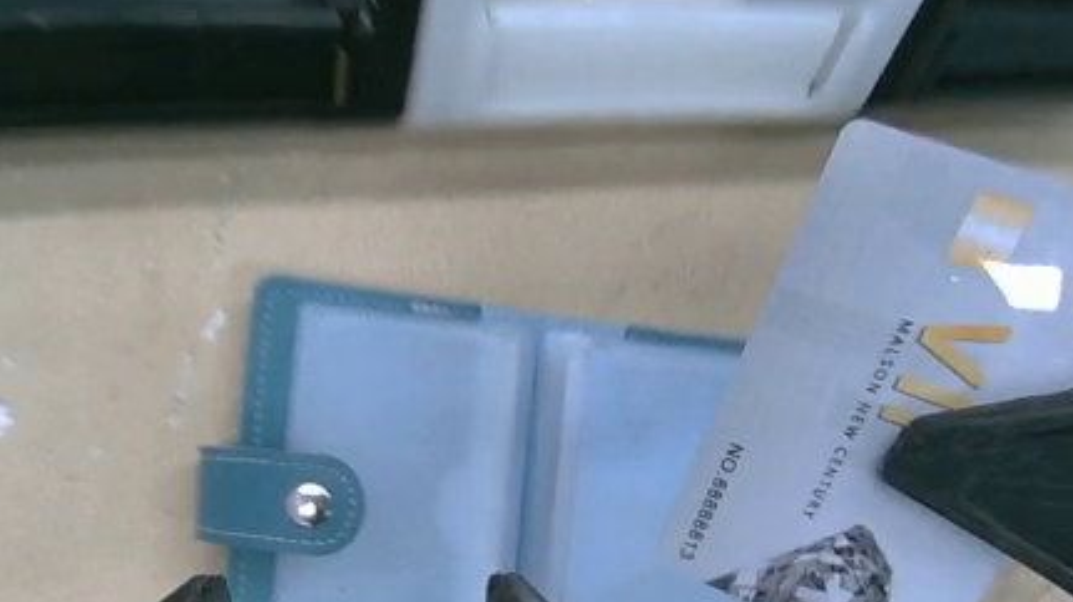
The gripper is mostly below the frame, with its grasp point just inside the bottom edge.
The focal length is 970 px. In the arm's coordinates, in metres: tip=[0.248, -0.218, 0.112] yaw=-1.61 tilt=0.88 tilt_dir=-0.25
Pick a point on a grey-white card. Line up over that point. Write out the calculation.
Grey-white card: at (919, 376)
Where the gripper would land: (290, 550)
Offset right in the picture ≈ 0.094 m
Offset up in the picture ≈ 0.035 m
Picture right, in the arm's axes = (cos(yaw), sin(yaw)) = (cos(-1.61), sin(-1.61)) = (-0.039, -0.999)
Picture up, in the arm's axes = (-sin(yaw), cos(yaw)) = (0.999, -0.039)
Move = offset right × picture right + offset up × picture up = 0.094 × (-0.039, -0.999) + 0.035 × (0.999, -0.039) = (0.031, -0.095) m
New position = tip + move = (0.248, -0.218) + (0.031, -0.095) = (0.279, -0.313) m
Length of the move = √(0.031² + (-0.095)²) = 0.100 m
Lined up to begin with (within 0.02 m)? 0.100 ≥ 0.02, so no
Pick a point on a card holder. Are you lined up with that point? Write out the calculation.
Card holder: at (421, 488)
Where the gripper would land: (290, 550)
Offset right in the picture ≈ 0.037 m
Offset up in the picture ≈ 0.013 m
Picture right, in the arm's axes = (cos(yaw), sin(yaw)) = (cos(-1.61), sin(-1.61)) = (-0.039, -0.999)
Picture up, in the arm's axes = (-sin(yaw), cos(yaw)) = (0.999, -0.039)
Move = offset right × picture right + offset up × picture up = 0.037 × (-0.039, -0.999) + 0.013 × (0.999, -0.039) = (0.012, -0.037) m
New position = tip + move = (0.248, -0.218) + (0.012, -0.037) = (0.260, -0.255) m
Length of the move = √(0.012² + (-0.037)²) = 0.039 m
Lined up (within 0.02 m)? 0.039 ≥ 0.02, so no
